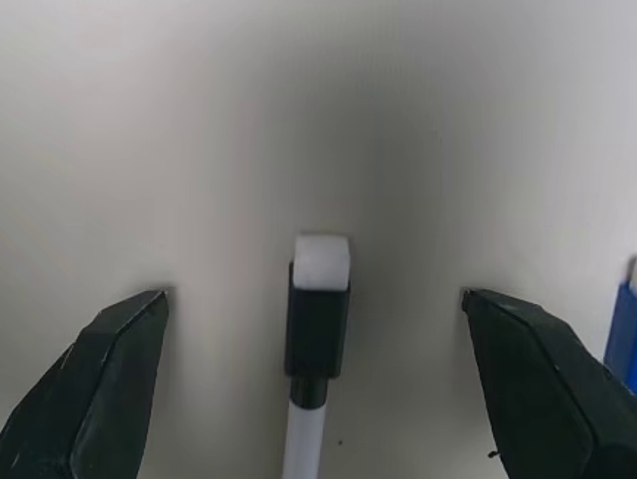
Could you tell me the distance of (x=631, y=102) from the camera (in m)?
0.115

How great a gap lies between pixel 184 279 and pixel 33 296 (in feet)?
0.121

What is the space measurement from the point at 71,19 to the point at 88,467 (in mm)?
77

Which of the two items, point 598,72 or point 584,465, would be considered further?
point 598,72

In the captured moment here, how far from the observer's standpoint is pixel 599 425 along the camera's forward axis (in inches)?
3.33

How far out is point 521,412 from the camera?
102 millimetres

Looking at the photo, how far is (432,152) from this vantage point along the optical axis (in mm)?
118

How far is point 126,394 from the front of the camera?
3.77 inches

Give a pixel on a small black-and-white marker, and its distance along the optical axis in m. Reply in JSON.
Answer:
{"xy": [316, 353], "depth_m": 0.130}

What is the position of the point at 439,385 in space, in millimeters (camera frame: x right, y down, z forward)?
(30, 37, 147)

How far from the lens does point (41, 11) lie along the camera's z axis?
10.1 centimetres

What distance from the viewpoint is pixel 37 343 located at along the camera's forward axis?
13.6 centimetres

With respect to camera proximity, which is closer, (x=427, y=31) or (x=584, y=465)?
(x=584, y=465)

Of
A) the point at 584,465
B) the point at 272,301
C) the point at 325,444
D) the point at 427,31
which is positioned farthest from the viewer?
the point at 325,444

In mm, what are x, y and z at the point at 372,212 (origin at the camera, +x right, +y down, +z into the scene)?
(11, -6, 123)

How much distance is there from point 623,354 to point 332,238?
0.241ft

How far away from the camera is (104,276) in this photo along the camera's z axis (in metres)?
0.128
